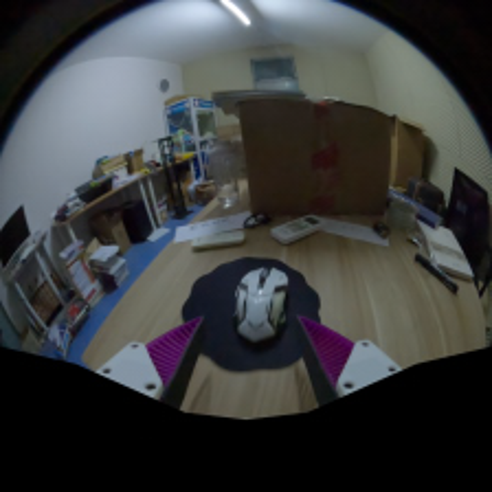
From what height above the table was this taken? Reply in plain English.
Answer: The lens's height over the table is 0.223 metres.
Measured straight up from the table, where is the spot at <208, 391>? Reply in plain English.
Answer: The spot at <208, 391> is 0.000 metres above the table.
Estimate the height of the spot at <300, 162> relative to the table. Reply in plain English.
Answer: The spot at <300, 162> is 0.146 metres above the table.
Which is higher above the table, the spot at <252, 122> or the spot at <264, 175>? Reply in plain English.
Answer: Of the spot at <252, 122> and the spot at <264, 175>, the spot at <252, 122> is higher.
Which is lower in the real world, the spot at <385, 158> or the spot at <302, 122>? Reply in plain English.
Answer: Of the spot at <385, 158> and the spot at <302, 122>, the spot at <385, 158> is lower.
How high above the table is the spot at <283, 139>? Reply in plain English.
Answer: The spot at <283, 139> is 0.206 metres above the table.
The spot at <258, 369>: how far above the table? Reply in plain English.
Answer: The spot at <258, 369> is 0.000 metres above the table.
